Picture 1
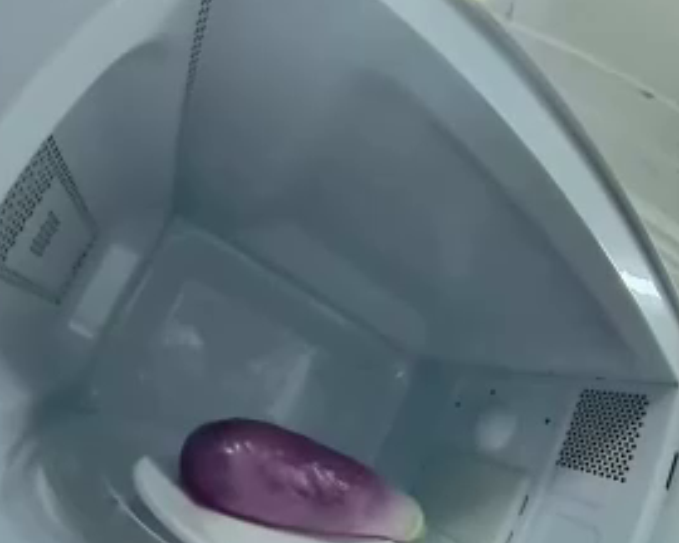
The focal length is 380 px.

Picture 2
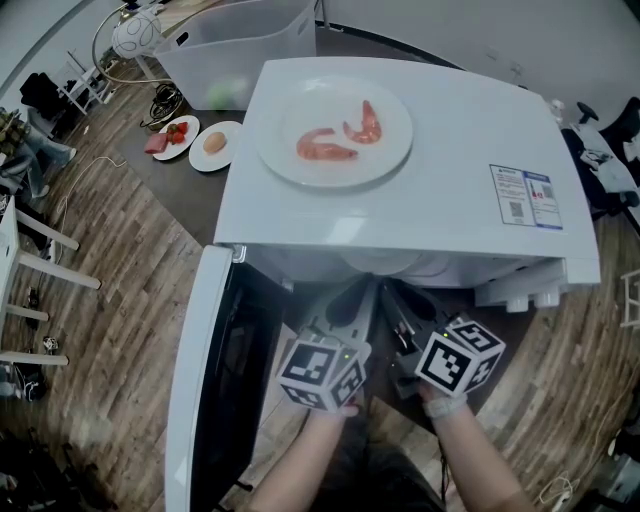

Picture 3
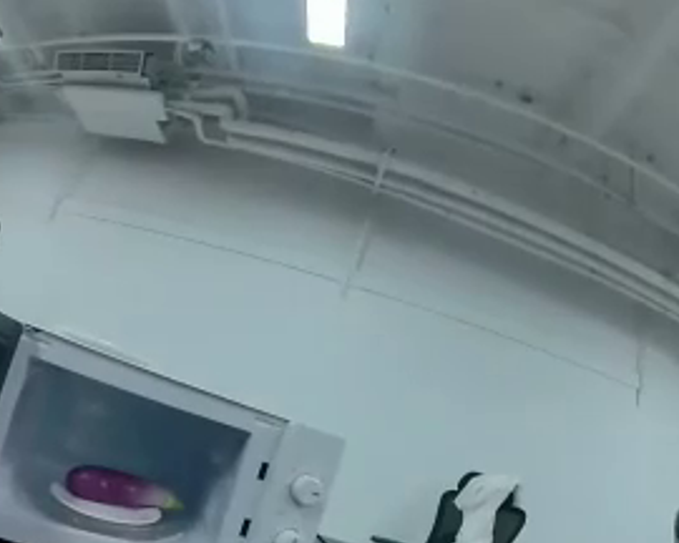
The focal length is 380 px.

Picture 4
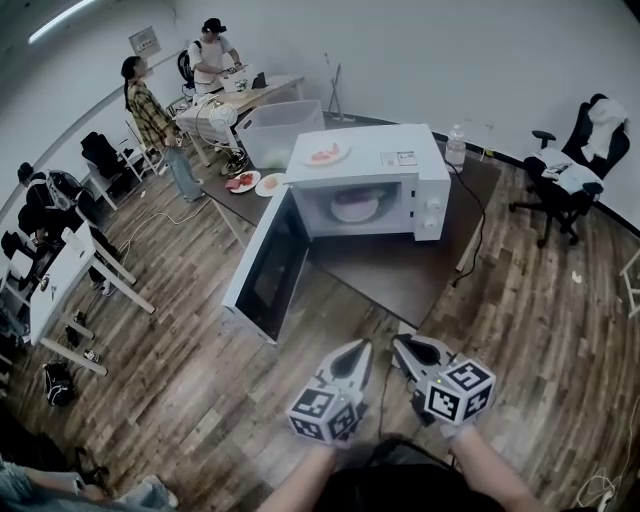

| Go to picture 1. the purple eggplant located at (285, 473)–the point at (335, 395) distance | 19 centimetres |
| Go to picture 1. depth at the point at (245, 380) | 30 centimetres |
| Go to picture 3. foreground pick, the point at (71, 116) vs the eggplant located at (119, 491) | the eggplant located at (119, 491) |
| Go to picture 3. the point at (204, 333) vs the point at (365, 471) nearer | the point at (365, 471) |
